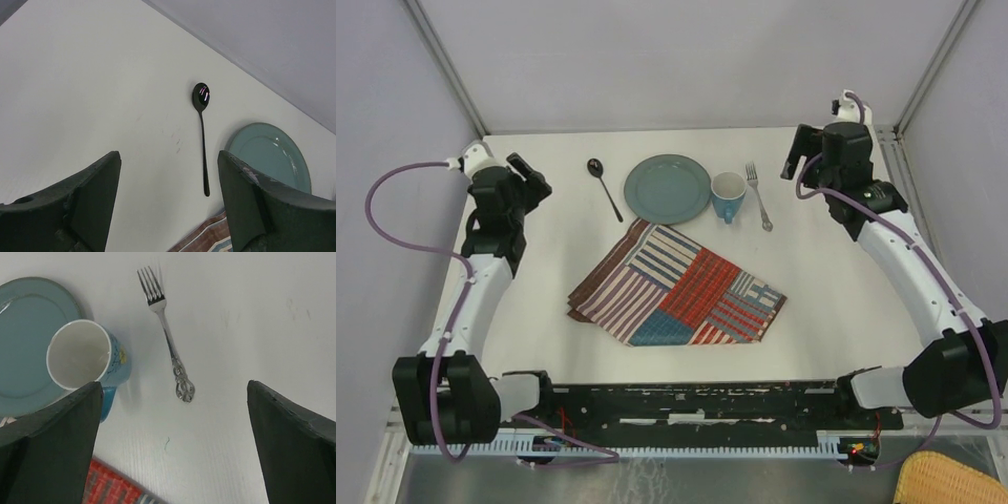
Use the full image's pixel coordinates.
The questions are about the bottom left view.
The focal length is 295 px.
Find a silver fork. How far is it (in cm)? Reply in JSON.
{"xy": [167, 335], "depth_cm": 42.1}
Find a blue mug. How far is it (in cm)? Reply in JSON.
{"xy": [86, 355], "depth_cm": 40.8}
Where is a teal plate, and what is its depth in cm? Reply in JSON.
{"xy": [4, 345], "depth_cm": 47.0}
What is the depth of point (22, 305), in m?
0.477
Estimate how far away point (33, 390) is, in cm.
43.9
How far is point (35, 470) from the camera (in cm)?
7.9
